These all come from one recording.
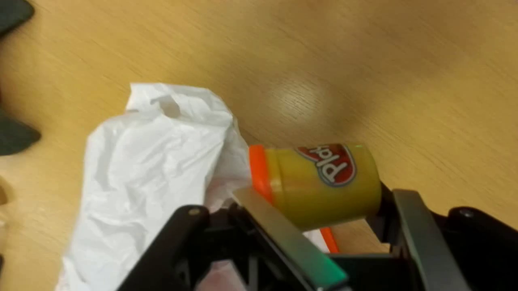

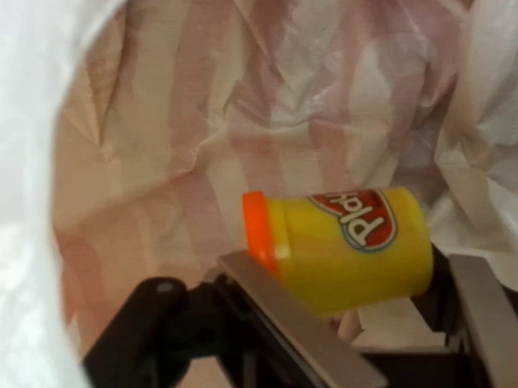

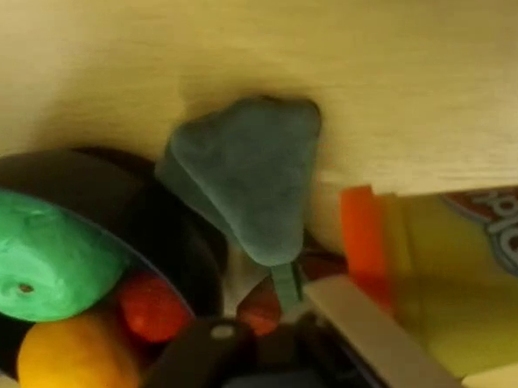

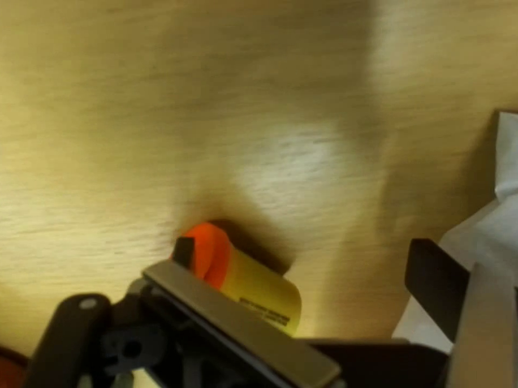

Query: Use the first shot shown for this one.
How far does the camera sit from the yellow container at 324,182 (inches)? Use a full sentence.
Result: By my estimate, the yellow container at 324,182 is 5.1 in from the camera.
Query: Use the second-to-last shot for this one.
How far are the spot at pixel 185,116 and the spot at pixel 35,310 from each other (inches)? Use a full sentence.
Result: Measured point to point, the spot at pixel 185,116 and the spot at pixel 35,310 are 4.8 in apart.
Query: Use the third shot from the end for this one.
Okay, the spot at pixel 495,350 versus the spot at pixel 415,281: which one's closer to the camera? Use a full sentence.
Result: Comparing the spot at pixel 495,350 and the spot at pixel 415,281, the smaller distance from the camera belongs to the spot at pixel 495,350.
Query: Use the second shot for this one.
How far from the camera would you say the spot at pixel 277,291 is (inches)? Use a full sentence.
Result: The camera is separated from the spot at pixel 277,291 by 4.1 in.
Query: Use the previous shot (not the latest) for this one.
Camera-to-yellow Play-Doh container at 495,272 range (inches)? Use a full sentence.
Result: The distance between the lens and the yellow Play-Doh container at 495,272 is 4.9 in.
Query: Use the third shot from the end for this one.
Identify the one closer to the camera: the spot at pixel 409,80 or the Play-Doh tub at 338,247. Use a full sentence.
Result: Comparing the spot at pixel 409,80 with the Play-Doh tub at 338,247, the nearer to the camera is the Play-Doh tub at 338,247.
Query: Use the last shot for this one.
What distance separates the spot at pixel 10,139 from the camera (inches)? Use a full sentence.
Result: Measured from the camera, the spot at pixel 10,139 is 6.4 in away.
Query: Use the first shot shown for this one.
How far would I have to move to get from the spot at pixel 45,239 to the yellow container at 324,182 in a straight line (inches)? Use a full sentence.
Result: Measured point to point, the spot at pixel 45,239 and the yellow container at 324,182 are 16.0 in apart.
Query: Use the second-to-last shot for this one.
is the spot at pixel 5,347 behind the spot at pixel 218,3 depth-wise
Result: Yes
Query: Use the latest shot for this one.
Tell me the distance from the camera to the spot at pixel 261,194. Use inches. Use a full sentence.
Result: The camera sees the spot at pixel 261,194 at a depth of 7.0 in.
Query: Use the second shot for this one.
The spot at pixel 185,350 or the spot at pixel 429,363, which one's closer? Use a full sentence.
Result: Between the spot at pixel 429,363 and the spot at pixel 185,350, the one that comes first in depth is the spot at pixel 429,363.
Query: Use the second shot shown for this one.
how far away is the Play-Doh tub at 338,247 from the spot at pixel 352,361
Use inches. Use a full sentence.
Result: A string stretched from the spot at pixel 352,361 to the Play-Doh tub at 338,247 would measure 2.1 in.
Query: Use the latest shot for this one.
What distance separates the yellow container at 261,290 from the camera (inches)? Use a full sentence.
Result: The camera is separated from the yellow container at 261,290 by 6.9 in.
